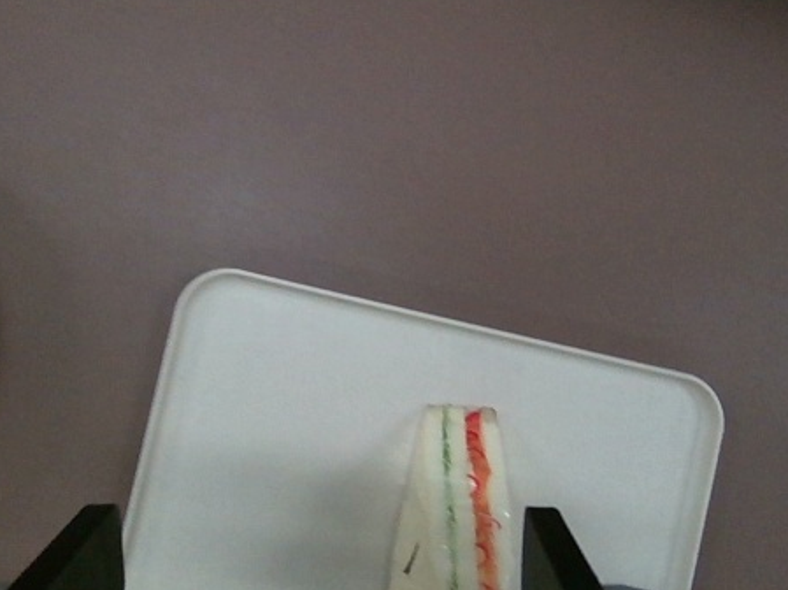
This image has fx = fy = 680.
Depth of the sandwich from the viewer? [cm] No need to be exact.
39cm
how far to strafe and how far to raise or lower to aim at the sandwich
[cm] No need to be exact.
right: 6cm / down: 12cm
